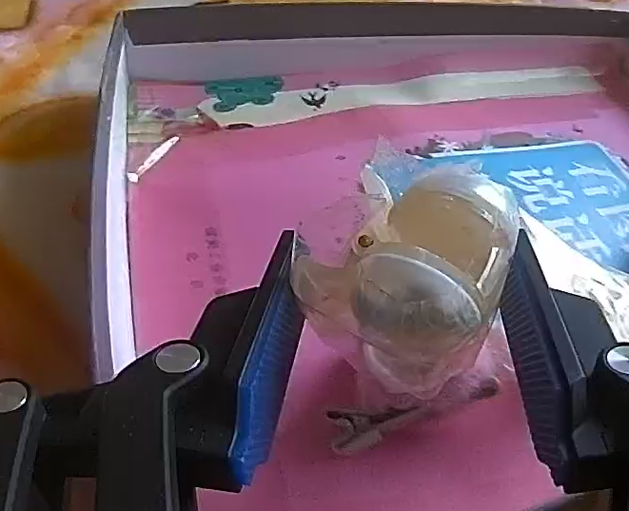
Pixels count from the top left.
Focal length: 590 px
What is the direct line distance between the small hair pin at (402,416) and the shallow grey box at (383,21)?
Roughly 19.5 cm.
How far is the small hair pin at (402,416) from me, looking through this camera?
15.2 cm, roughly.
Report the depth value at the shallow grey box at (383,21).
Close to 26.8 cm.
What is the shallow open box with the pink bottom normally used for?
Holding or storing things
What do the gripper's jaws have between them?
A clear plastic-wrapped item with rounded parts
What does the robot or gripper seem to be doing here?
Picking up or placing a wrapped item in a box
